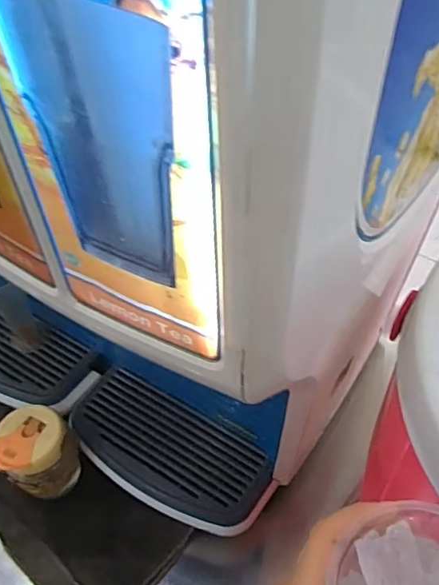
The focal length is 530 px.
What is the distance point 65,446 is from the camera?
59.3 cm

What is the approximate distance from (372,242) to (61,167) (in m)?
0.189

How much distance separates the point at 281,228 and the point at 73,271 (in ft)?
0.511

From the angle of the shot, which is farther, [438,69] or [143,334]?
[143,334]

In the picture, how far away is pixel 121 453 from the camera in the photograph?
622 mm

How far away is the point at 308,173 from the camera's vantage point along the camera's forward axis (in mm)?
201

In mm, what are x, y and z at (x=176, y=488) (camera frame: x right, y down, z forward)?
(-50, 225, 587)

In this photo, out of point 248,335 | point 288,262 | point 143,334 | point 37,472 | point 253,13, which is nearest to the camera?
point 253,13

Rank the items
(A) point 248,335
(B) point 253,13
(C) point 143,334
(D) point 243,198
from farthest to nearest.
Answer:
(C) point 143,334 → (A) point 248,335 → (D) point 243,198 → (B) point 253,13

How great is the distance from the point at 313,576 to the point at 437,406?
125 millimetres

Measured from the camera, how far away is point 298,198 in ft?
0.688

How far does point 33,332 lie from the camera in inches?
29.02

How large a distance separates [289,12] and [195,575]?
24.42 inches

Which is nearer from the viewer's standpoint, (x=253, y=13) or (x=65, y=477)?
(x=253, y=13)

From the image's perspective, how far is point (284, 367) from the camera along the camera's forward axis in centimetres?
30.1

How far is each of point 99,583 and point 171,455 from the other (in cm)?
16.7

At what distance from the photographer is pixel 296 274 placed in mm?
245

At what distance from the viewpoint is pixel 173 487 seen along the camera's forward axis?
1.931 feet

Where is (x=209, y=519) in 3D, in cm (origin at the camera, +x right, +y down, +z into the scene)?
(-1.1, 25.2, 56.3)

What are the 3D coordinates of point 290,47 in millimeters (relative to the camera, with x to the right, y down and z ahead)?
(22, -73, 168)

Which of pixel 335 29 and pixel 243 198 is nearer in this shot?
pixel 335 29

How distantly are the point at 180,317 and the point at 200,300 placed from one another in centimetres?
2.3

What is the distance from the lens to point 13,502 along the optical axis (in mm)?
646
